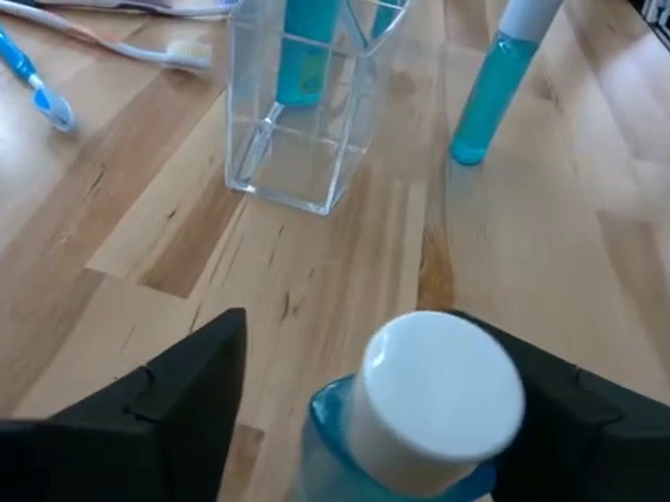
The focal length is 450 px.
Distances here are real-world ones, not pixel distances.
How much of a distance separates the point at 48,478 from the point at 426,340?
0.172 ft

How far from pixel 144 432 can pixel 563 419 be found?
0.183 feet

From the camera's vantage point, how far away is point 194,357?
2.96 inches

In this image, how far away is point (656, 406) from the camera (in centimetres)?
6.4

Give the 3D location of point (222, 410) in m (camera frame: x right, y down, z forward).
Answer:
(-0.021, 0.030, 0.082)

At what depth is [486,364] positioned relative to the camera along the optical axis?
0.07 metres

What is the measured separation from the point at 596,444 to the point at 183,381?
5.6cm

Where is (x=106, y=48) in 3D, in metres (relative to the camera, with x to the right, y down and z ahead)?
(-0.168, -0.150, 0.320)

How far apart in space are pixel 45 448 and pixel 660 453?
6.0 cm

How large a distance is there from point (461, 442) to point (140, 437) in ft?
0.13

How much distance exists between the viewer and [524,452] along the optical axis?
73 millimetres

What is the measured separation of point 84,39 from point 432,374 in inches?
14.52

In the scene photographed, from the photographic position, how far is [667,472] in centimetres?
5.0

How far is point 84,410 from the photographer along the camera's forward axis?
57mm

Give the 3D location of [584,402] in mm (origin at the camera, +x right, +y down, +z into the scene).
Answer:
(35, 21, 65)

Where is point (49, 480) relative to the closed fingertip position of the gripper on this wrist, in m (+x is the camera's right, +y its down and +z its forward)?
(-0.024, -0.002, -0.076)

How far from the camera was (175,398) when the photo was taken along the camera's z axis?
0.06 metres

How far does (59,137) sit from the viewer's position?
0.803ft

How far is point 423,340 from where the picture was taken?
7.1 centimetres
